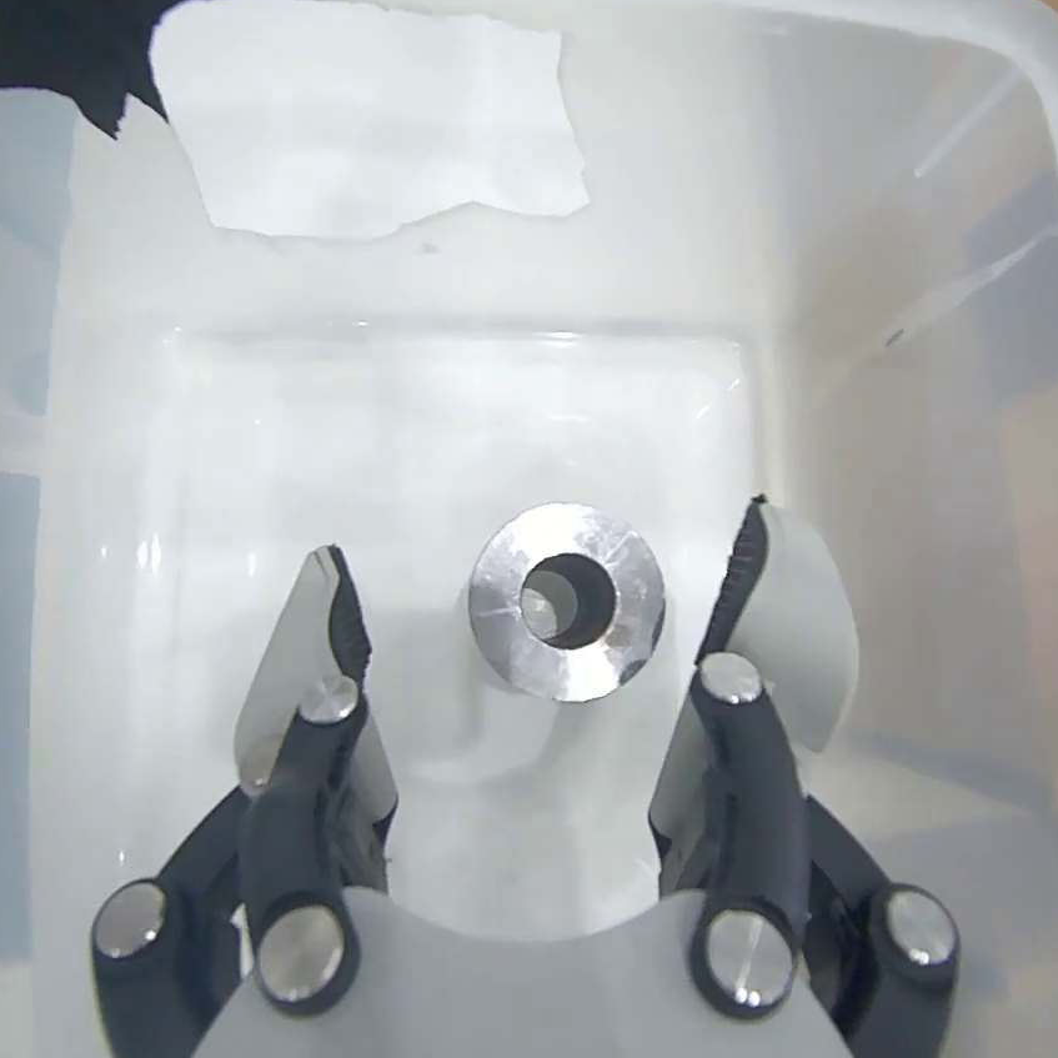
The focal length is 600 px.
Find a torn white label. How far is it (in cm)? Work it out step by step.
Location: (372, 123)
Edges: (168, 116), (567, 116)
Size in pixels = 567 − 168 = 399 px
Real size ≈ 7.0 cm
Depth = focal length × real size ÷ size in pixels = 600 × 7.0 ÷ 399 = 10.5 cm
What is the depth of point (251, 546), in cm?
16.0
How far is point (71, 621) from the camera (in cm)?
15.2
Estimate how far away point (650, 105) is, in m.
0.10
